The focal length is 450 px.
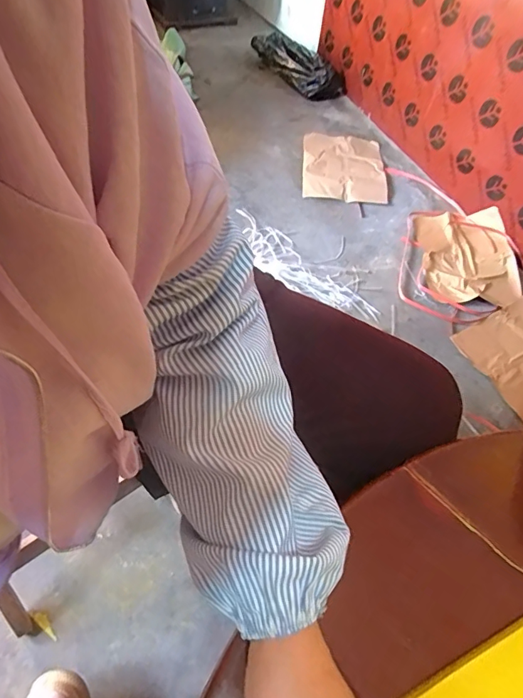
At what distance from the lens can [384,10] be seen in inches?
58.52

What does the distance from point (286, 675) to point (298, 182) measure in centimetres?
143.2

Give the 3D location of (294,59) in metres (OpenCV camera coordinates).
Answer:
(0.130, -1.139, 1.791)

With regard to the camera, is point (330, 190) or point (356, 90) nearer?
point (330, 190)

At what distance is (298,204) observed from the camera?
1.457m

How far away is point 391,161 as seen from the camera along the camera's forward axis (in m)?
1.590

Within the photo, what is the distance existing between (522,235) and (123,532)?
51.99 inches

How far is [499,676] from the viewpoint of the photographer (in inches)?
12.48

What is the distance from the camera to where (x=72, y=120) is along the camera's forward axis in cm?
16.0

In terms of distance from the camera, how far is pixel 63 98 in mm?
154

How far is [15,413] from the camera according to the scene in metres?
0.196

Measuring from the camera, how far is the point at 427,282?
49.83 inches

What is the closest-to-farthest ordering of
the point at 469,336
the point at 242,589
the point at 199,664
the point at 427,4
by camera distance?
the point at 242,589 → the point at 199,664 → the point at 469,336 → the point at 427,4

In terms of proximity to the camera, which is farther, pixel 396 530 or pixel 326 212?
pixel 326 212

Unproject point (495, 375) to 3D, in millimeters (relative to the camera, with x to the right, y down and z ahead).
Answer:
(573, 64, 1114)

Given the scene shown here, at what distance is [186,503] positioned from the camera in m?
0.305

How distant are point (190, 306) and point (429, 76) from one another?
1.498 meters

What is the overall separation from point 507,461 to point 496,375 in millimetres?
773

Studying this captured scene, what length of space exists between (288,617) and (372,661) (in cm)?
11.0

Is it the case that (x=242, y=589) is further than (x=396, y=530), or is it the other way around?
(x=396, y=530)

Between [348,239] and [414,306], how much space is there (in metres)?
0.313

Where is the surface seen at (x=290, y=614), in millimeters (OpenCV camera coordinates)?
(17, 154, 263)

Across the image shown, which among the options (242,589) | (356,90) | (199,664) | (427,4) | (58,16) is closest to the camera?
(58,16)
